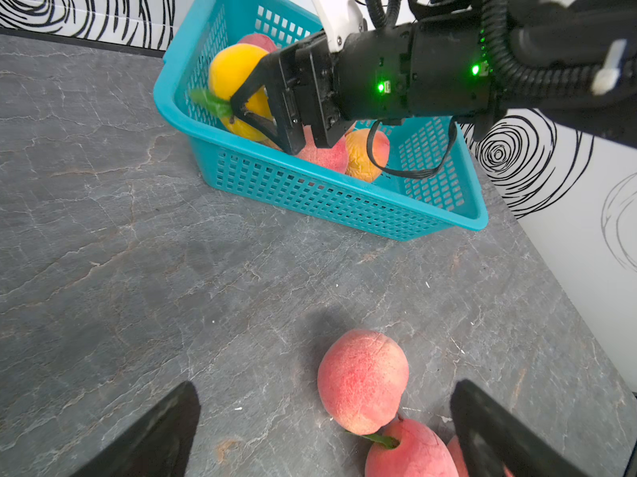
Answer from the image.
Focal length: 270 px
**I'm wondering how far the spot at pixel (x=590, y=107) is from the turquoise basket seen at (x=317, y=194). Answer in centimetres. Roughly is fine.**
Straight line: 21 centimetres.

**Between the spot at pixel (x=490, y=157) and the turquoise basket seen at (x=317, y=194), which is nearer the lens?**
Closer: the turquoise basket seen at (x=317, y=194)

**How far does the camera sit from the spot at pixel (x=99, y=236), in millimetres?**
241 millimetres or so.

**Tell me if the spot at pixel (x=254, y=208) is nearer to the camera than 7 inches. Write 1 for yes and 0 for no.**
0

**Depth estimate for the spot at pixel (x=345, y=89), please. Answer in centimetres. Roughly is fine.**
20 centimetres or so.

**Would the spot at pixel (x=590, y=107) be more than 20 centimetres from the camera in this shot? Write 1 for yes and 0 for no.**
0

